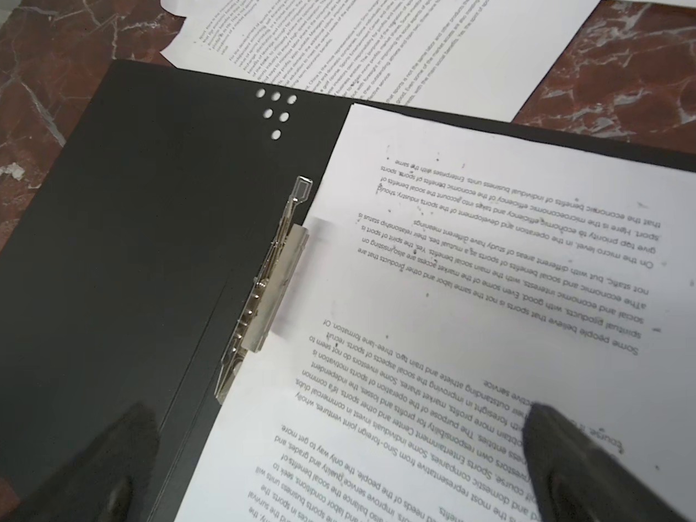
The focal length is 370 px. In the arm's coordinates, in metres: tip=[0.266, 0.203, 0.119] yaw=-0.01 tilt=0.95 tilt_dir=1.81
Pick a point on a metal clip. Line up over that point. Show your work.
Metal clip: pixel (289, 241)
Where the gripper would land: (403, 411)
Gap right in the image ≈ -0.054 m
Gap up in the image ≈ 0.081 m
Image right, in the arm's axes = (cos(yaw), sin(yaw)) = (cos(-0.01), sin(-0.01)) = (1.000, -0.010)
Image up, in the arm's axes = (-sin(yaw), cos(yaw)) = (0.010, 1.000)
Move = gap right × image right + gap up × image up = -0.054 × (1.000, -0.010) + 0.081 × (0.010, 1.000) = (-0.053, 0.082) m
Goal = tip + move = (0.266, 0.203) + (-0.053, 0.082) = (0.213, 0.285) m
Distance to move = √((-0.053)² + 0.082²) = 0.098 m
Lined up to begin with (within 0.02 m)? 0.098 ≥ 0.02, so no
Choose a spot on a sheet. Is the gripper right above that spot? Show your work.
Sheet: pixel (370, 7)
Where the gripper would land: (403, 411)
Gap right in the image ≈ -0.004 m
Gap up in the image ≈ 0.267 m
Image right, in the arm's axes = (cos(yaw), sin(yaw)) = (cos(-0.01), sin(-0.01)) = (1.000, -0.010)
Image up, in the arm's axes = (-sin(yaw), cos(yaw)) = (0.010, 1.000)
Move = gap right × image right + gap up × image up = -0.004 × (1.000, -0.010) + 0.267 × (0.010, 1.000) = (-0.001, 0.267) m
Goal = tip + move = (0.266, 0.203) + (-0.001, 0.267) = (0.265, 0.470) m
Distance to move = √((-0.001)² + 0.267²) = 0.267 m
Lined up (within 0.02 m)? 0.267 ≥ 0.02, so no
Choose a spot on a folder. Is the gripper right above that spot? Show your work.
Folder: pixel (105, 322)
Where the gripper would land: (403, 411)
Gap right in the image ≈ -0.206 m
Gap up in the image ≈ 0.052 m
Image right, in the arm's axes = (cos(yaw), sin(yaw)) = (cos(-0.01), sin(-0.01)) = (1.000, -0.010)
Image up, in the arm's axes = (-sin(yaw), cos(yaw)) = (0.010, 1.000)
Move = gap right × image right + gap up × image up = -0.206 × (1.000, -0.010) + 0.052 × (0.010, 1.000) = (-0.205, 0.054) m
Goal = tip + move = (0.266, 0.203) + (-0.205, 0.054) = (0.061, 0.257) m
Distance to move = √((-0.205)² + 0.054²) = 0.212 m
Lined up (within 0.02 m)? 0.212 ≥ 0.02, so no
